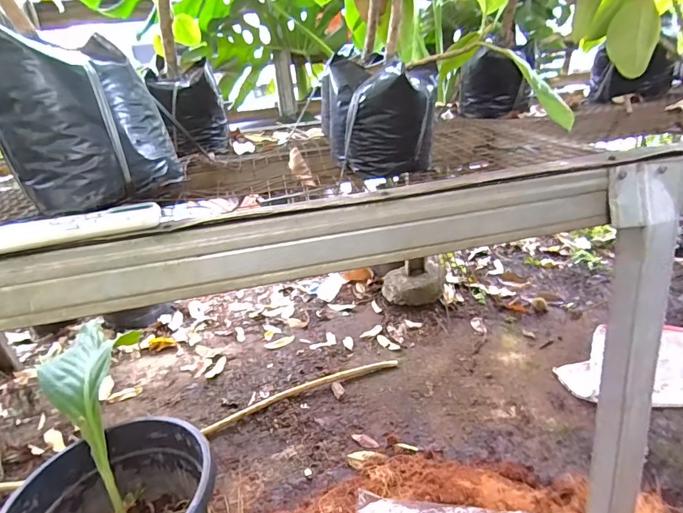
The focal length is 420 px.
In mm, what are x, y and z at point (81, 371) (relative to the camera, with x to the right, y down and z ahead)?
(-547, 242, 880)

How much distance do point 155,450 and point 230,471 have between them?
220 millimetres

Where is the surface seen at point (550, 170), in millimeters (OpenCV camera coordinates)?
(256, -105, 513)

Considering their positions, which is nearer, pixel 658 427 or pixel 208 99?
pixel 208 99

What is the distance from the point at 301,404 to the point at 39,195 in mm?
866

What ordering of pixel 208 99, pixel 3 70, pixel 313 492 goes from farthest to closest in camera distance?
pixel 313 492, pixel 208 99, pixel 3 70

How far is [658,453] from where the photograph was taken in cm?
93.5

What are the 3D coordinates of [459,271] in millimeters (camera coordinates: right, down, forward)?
(495, 61, 1754)

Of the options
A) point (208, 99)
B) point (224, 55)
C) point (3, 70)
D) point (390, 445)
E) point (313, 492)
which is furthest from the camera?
point (224, 55)

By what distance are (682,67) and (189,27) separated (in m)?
1.182

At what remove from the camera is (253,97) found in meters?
1.611

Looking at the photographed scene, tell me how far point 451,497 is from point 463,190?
654mm

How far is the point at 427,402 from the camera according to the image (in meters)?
1.153

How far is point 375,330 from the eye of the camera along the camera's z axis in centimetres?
145.5

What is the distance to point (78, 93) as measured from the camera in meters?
0.472

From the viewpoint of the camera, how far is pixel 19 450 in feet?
3.563

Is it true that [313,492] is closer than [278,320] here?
Yes

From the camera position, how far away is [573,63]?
1.728 metres

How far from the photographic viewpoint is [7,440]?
1.127 m

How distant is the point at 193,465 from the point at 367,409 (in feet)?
1.577

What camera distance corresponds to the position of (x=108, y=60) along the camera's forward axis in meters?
0.504

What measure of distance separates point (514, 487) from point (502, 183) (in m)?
0.679

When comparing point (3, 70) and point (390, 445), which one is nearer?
point (3, 70)
